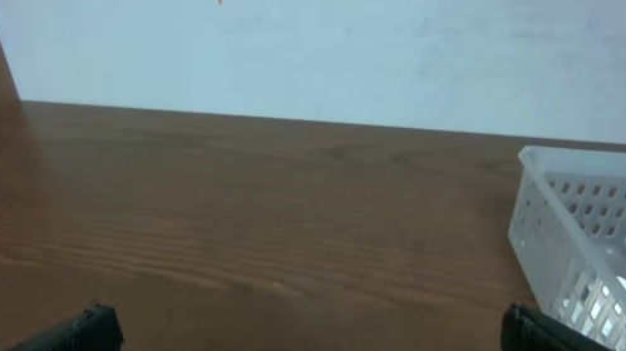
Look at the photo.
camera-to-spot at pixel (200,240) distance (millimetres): 376
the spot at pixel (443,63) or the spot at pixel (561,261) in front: spot at pixel (561,261)
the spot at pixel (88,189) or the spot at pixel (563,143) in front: spot at pixel (88,189)
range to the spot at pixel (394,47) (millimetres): 551
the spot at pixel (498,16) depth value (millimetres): 518
